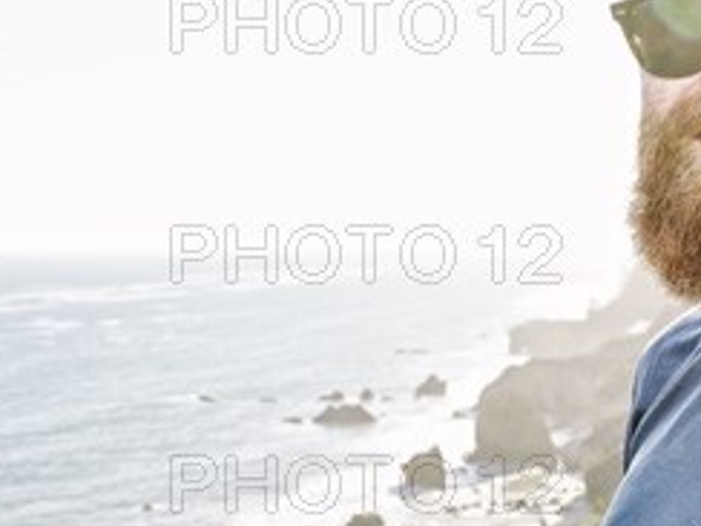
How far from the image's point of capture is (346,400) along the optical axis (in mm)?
59405

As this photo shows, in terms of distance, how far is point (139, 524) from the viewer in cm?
3635

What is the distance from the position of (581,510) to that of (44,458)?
26.9 m

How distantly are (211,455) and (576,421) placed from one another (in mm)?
17303

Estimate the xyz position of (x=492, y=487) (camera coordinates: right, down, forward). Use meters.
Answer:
(5.27, 8.29, 37.83)

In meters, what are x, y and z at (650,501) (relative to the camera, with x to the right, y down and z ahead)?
(0.44, 0.35, 1.49)

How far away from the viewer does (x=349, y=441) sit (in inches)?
1955

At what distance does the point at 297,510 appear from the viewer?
3629cm

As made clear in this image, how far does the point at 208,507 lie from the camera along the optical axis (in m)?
38.3

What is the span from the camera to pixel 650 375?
73.0 inches

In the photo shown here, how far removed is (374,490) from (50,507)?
12.1m

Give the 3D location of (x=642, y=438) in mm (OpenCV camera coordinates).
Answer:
(513, 308, 1782)

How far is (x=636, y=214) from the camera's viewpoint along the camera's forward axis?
1851 mm

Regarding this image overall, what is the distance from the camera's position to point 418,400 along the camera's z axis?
59.7m

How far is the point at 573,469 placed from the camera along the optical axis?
38704 millimetres

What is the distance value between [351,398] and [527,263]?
56651 millimetres

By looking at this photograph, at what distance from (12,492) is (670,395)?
43930 millimetres
